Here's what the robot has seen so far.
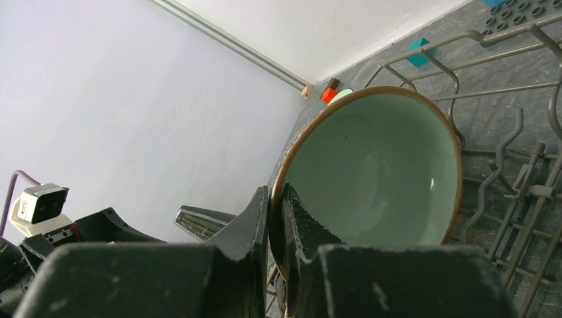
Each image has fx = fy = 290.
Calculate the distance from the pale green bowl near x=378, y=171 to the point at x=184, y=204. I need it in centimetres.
It comes to 76.2 centimetres.
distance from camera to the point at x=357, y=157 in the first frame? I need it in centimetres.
About 18.4 centimetres from the camera.
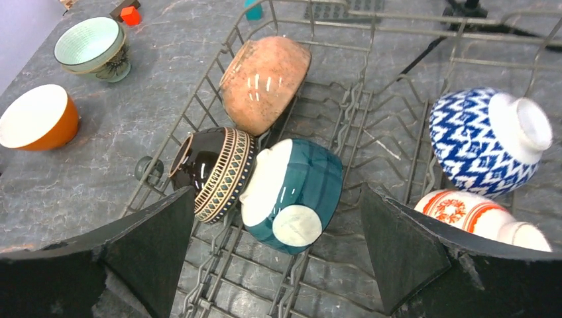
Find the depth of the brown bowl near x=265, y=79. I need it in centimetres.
Depth: 29.3 centimetres.
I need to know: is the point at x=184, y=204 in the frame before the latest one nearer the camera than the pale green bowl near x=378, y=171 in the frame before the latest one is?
No
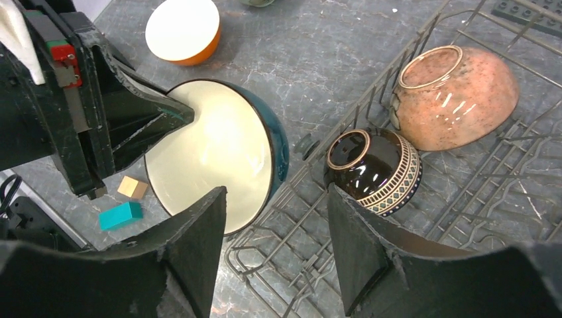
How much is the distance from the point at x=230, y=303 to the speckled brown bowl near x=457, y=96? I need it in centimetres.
About 35.5 centimetres, straight-line.
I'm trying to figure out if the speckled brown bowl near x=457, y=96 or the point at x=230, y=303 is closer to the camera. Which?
The speckled brown bowl near x=457, y=96.
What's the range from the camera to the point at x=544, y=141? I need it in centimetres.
Looks like 35.3 centimetres.
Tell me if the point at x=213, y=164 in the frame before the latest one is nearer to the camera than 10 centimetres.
No
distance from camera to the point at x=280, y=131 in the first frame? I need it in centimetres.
Around 93.6 centimetres.
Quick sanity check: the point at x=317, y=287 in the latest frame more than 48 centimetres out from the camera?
No
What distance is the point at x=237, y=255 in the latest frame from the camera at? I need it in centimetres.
Maybe 36.8 centimetres.
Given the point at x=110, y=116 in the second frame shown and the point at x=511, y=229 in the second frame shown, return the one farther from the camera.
The farther one is the point at x=110, y=116 in the second frame shown.
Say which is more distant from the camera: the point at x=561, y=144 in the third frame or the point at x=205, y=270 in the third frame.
That would be the point at x=561, y=144 in the third frame.
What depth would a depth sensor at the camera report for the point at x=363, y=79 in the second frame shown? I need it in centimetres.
Depth: 38.5 centimetres.
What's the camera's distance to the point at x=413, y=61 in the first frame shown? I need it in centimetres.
I'd estimate 41.7 centimetres.
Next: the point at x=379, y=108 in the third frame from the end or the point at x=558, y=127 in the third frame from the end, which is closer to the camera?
the point at x=379, y=108 in the third frame from the end
